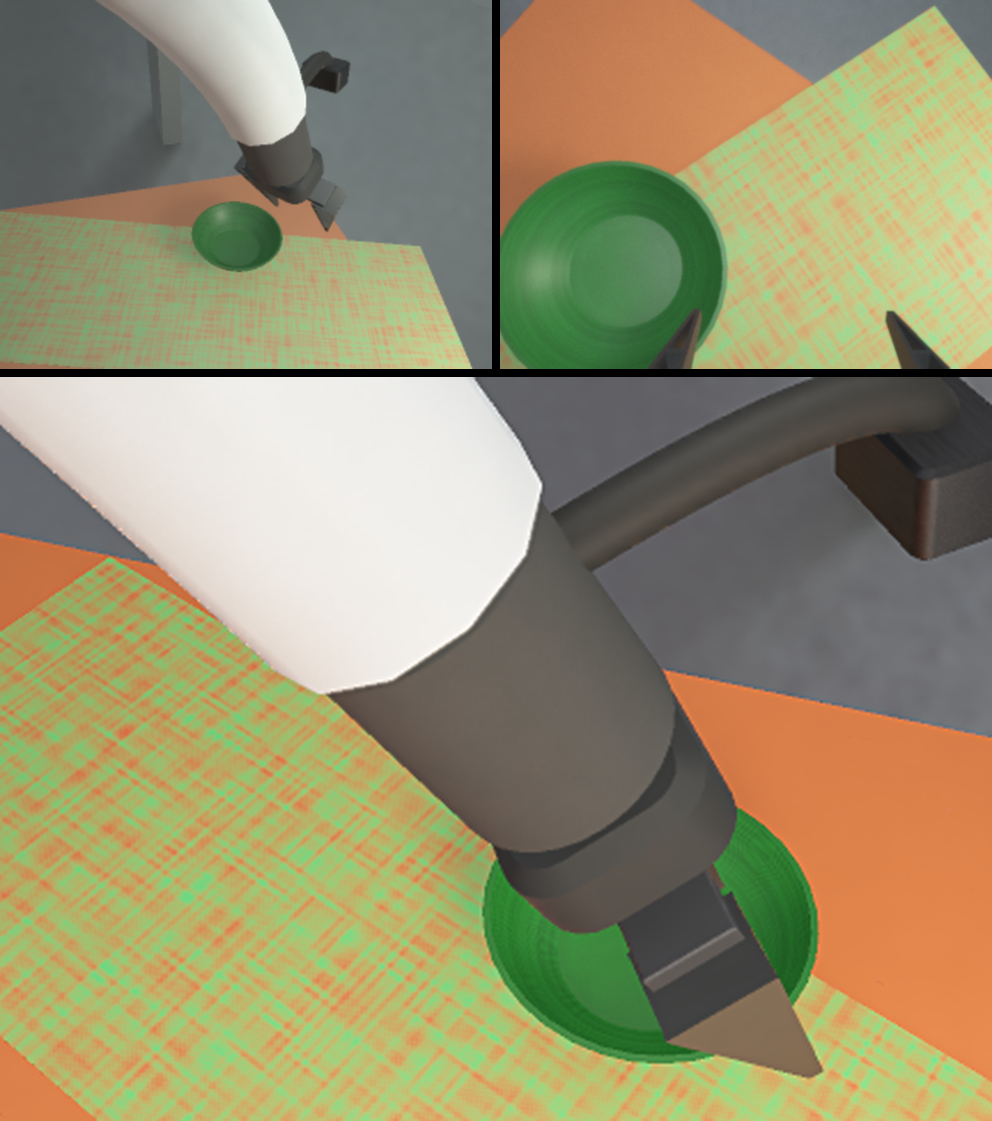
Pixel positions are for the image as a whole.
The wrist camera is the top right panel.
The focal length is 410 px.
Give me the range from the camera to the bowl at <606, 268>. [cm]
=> Close to 27.8 cm.
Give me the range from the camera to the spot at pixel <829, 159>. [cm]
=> Close to 29.7 cm.
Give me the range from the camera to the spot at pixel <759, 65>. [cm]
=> Close to 30.7 cm.
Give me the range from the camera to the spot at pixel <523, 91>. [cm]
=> Close to 30.0 cm.
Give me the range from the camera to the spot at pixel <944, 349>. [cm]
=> Close to 27.8 cm.
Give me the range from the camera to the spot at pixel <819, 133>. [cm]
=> Close to 29.9 cm.
